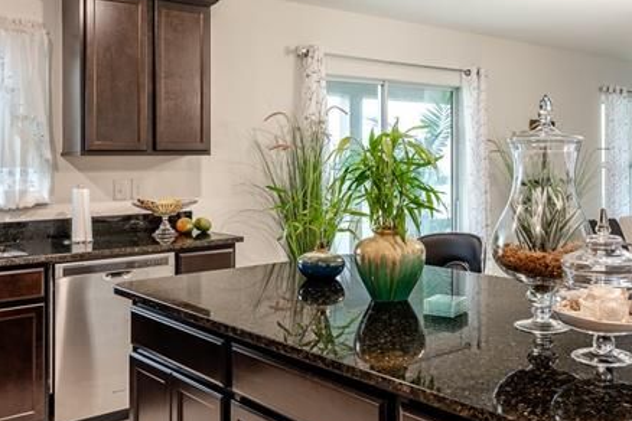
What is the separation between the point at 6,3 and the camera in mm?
4081

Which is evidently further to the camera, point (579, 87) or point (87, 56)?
point (579, 87)

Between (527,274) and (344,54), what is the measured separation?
12.9 ft

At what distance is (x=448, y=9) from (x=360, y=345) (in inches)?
154

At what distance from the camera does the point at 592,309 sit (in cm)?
143

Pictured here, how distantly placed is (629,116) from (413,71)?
3192mm

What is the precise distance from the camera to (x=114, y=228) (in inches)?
173

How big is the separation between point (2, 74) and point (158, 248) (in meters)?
1.25

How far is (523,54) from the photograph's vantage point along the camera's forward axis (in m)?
6.62

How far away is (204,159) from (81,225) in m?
0.94

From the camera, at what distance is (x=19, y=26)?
409cm

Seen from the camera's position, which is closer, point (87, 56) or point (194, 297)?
point (194, 297)

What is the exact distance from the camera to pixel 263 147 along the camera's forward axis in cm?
498

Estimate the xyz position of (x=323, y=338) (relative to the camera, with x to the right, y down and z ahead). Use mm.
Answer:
(29, 319, 1867)

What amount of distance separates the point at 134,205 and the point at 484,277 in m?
2.45

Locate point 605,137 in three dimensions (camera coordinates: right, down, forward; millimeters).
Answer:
(3102, -779, 7400)

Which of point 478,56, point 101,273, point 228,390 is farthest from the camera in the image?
point 478,56

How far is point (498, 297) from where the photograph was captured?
2316 millimetres

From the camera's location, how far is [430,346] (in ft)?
5.73

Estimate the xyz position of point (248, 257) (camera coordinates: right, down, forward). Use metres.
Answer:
(-0.42, 0.30, 4.98)

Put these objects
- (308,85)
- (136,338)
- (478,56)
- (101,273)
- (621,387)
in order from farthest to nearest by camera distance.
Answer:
(478,56) > (308,85) > (101,273) > (136,338) > (621,387)

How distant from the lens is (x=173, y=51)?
4249 mm

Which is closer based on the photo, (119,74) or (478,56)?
(119,74)
